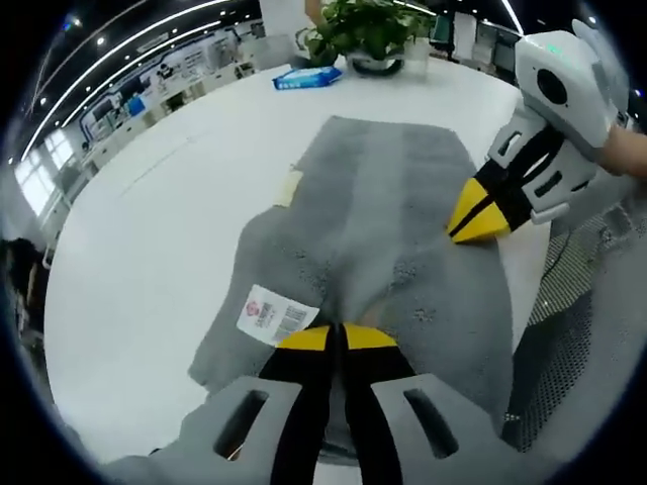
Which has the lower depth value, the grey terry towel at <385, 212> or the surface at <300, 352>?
the surface at <300, 352>
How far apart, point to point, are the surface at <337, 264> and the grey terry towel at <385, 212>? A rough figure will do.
2 in
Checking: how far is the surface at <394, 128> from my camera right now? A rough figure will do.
10 in
